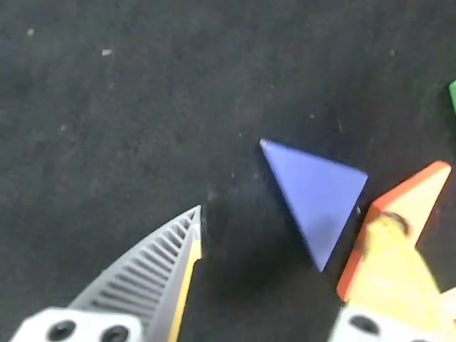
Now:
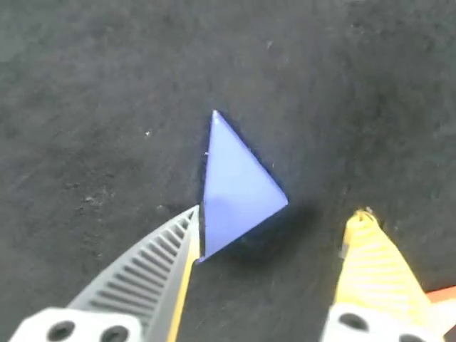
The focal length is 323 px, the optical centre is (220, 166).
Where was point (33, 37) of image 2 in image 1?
out of view
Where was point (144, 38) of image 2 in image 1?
out of view
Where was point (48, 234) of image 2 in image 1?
out of view
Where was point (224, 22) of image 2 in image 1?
out of view
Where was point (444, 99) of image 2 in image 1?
out of view
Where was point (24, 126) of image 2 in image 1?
out of view
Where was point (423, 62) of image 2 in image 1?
out of view
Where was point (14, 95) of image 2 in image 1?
out of view
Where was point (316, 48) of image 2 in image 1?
out of view
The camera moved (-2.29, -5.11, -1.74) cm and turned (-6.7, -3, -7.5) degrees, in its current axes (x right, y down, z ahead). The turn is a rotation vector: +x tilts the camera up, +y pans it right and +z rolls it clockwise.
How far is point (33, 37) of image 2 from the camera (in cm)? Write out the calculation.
In image 1: out of view, so can't triangulate
Depth by eye ≈ 10.8 cm
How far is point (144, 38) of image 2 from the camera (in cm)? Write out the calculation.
In image 1: out of view, so can't triangulate
Depth by eye ≈ 10.9 cm
